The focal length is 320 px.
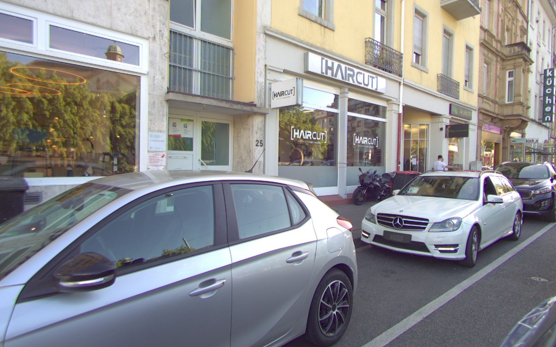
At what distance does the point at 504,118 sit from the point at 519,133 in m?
4.08

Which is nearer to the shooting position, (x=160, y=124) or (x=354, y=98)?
(x=160, y=124)

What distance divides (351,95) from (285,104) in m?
3.82

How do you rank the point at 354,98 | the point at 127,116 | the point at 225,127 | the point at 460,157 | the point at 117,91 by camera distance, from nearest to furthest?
the point at 127,116, the point at 117,91, the point at 225,127, the point at 354,98, the point at 460,157

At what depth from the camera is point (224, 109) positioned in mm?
7511

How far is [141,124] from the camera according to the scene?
5934mm

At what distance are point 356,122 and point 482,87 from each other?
30.1 ft

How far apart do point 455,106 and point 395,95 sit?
580 cm

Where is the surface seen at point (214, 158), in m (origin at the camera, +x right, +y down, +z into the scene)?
(-1.83, -0.42, 9.07)

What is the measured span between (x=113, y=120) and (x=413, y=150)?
15143 mm

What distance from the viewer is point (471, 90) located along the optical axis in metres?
17.4

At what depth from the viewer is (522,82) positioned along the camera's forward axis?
20695 mm

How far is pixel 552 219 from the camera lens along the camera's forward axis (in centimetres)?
918

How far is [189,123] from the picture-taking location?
294 inches

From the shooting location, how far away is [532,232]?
7.38 metres

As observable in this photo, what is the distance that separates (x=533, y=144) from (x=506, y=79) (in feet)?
29.8

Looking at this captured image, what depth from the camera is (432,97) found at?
1419 cm

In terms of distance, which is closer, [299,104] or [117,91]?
[117,91]

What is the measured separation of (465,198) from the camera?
547 centimetres

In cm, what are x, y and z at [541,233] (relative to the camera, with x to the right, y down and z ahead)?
(589, 129, 732)

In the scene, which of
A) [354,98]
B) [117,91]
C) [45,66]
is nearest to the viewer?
[45,66]

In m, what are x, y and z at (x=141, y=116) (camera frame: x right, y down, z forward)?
(-2.57, -1.03, 5.92)

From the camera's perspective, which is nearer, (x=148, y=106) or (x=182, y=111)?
(x=148, y=106)
